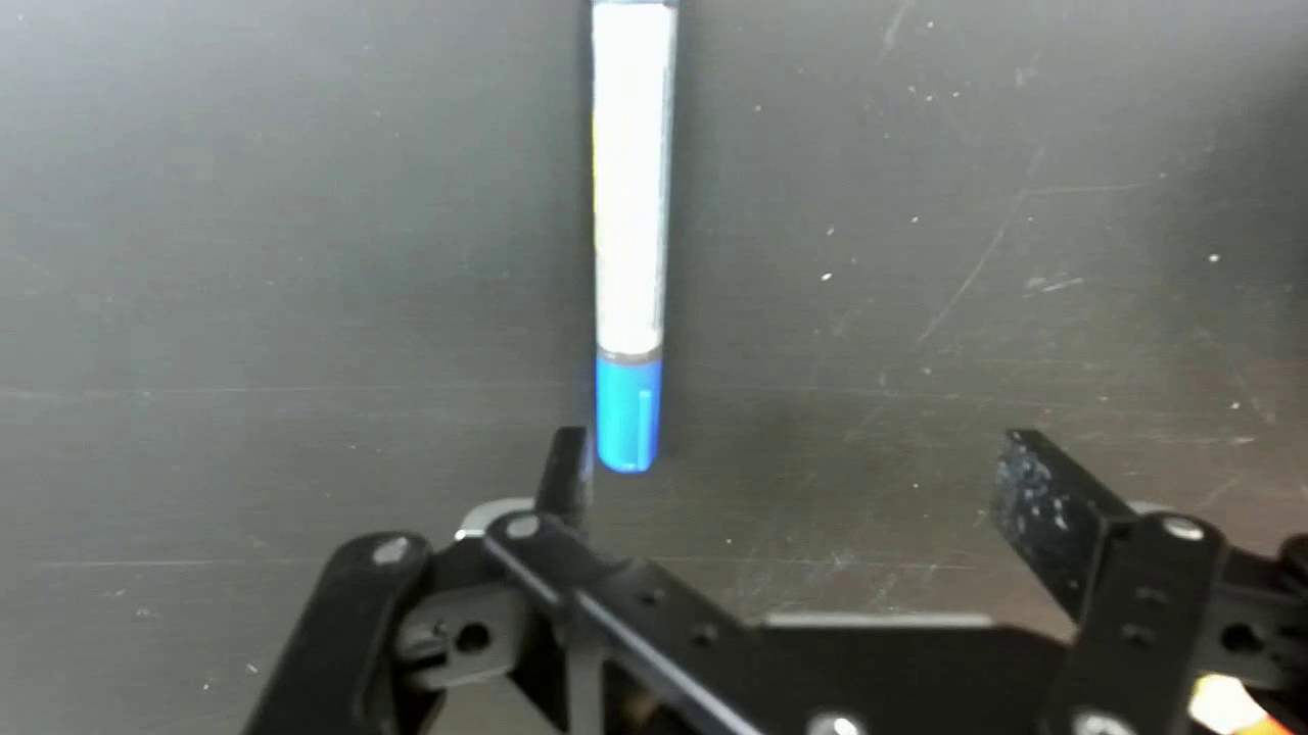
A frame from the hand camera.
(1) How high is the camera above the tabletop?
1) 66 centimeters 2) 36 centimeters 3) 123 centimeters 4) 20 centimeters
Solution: 4)
